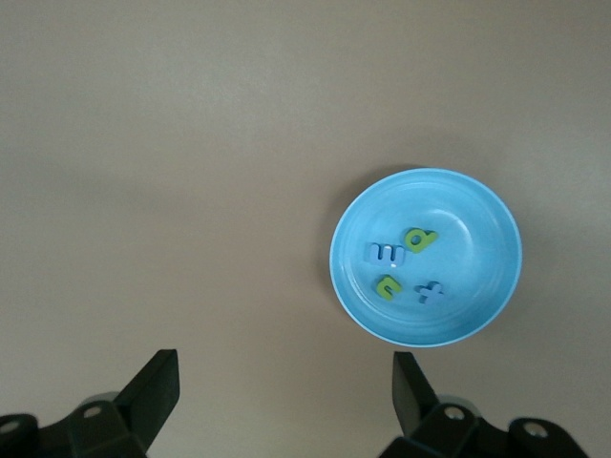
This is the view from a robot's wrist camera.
the blue plate depth from viewpoint ... 16.3 inches
the blue plate breadth ... 7.8 inches
